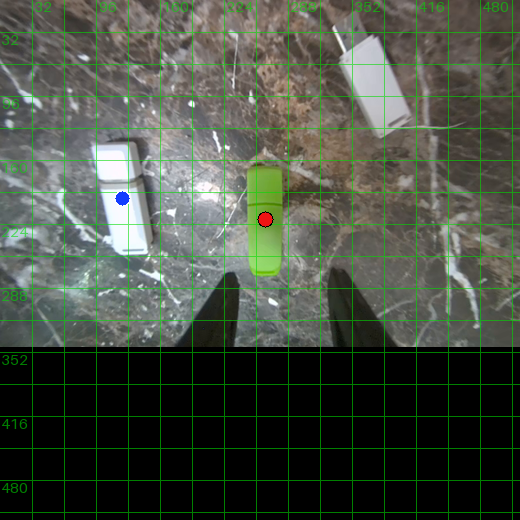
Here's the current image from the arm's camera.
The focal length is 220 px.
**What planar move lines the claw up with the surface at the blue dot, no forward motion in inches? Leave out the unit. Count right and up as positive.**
-3.2, +0.8

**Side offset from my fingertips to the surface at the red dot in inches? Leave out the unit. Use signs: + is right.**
-0.4

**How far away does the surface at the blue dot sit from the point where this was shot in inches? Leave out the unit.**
4.4

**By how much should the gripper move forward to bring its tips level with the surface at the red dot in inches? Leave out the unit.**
1.1

